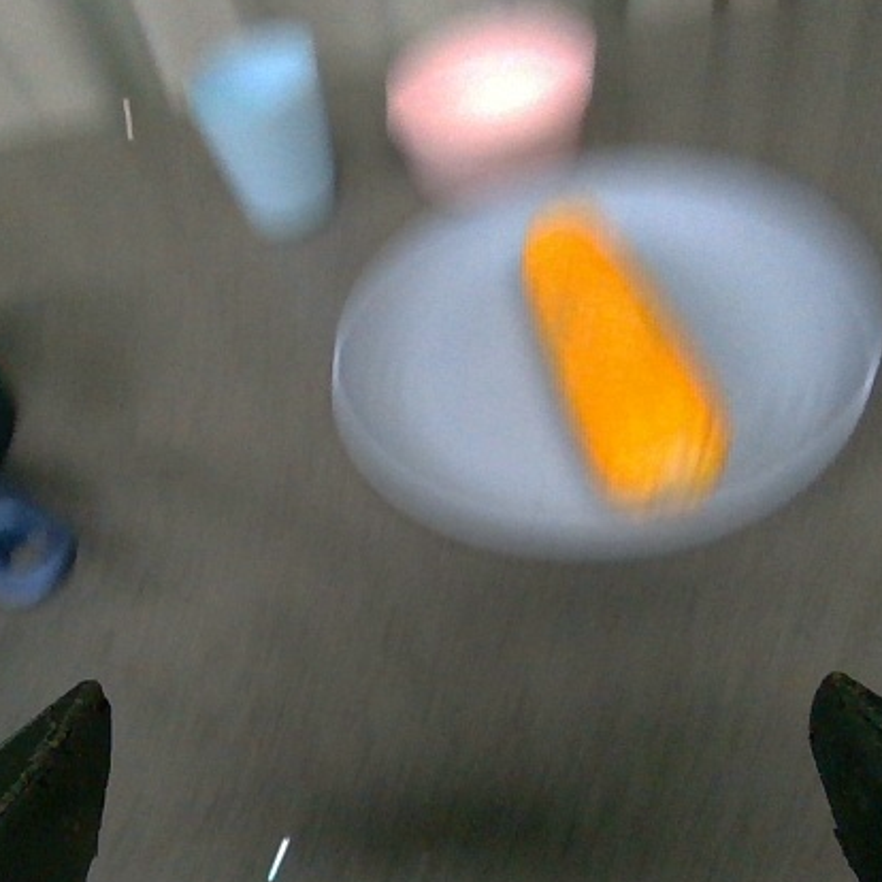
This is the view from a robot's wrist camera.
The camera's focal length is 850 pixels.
The corn is at a depth of 31.4 cm.
Horizontally, the corn is offset from the gripper to the right.
